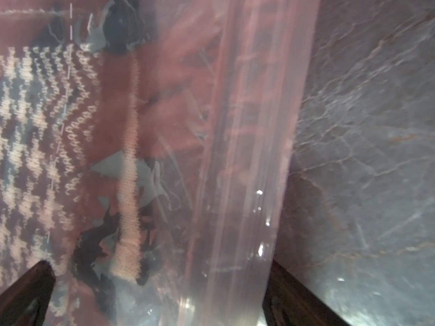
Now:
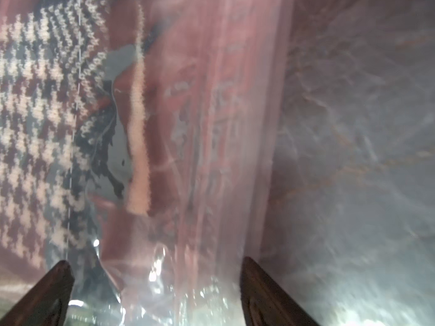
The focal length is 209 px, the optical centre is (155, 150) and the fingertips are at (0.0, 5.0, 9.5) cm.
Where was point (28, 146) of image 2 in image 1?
[2, 193]
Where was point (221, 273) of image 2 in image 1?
out of view
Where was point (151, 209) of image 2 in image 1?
[140, 277]
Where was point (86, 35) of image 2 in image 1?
[75, 87]
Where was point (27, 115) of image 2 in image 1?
[2, 158]
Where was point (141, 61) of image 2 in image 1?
[137, 121]
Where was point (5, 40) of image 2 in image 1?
out of view
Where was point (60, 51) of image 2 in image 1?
[44, 97]
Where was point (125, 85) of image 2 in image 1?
[117, 144]
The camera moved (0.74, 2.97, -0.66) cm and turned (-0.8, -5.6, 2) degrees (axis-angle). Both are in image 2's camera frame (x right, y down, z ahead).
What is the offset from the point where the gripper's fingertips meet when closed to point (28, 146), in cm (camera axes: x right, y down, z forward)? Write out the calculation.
Match in image 1: (2, 193)
Lens distortion: small
Corrected for the turn = (2, 193) rotated by (0.8, 5.6, -2) degrees = (33, 192)
Parallax in y = 192 - 146 = 46 px
Pixels from centre = 192 - 150 = 42 px
Depth = (focal length × move down - pixels from centre × move ahead) / parallax = (209 × 2.97 - 42 × (-0.66)) / 46 = (620.73 - (-27.72)) / 46 = 648.45 / 46 = 14.1 cm
Right of the camera = (x - centre x) × depth / focal length = (28 - 155) × 14.1 / 209 = -8.6 cm
Down from the camera = (y - centre y) × depth / focal length = (146 - 150) × 14.1 / 209 = -0.3 cm
Offset = (right, down, depth) - fingertips = (-8.6, -0.3, 14.1) - (0.0, 5.0, 9.5) = (-8.6, -5.3, 4.6) cm
Is that point where the fingertips would close? no
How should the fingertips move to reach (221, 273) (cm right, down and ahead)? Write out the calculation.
Match in image 1: out of view, so can't triangulate
Depth by eye ≈ 10.9 cm
Right of the camera ≈ 3.5 cm
Down from the camera ≈ 6.0 cm
Offset = (right, down, depth) - fingertips = (3.5, 6.0, 10.9) - (0.0, 5.0, 9.5) = (3.5, 1.0, 1.4) cm
Is that point where the fingertips would close? maybe
